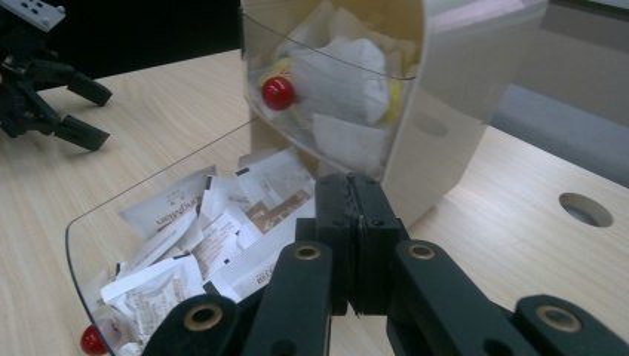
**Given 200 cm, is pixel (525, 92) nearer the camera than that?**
Yes

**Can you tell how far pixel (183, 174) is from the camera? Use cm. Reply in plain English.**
It's roughly 21.9 cm from the lens.

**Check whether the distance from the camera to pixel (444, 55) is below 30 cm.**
Yes

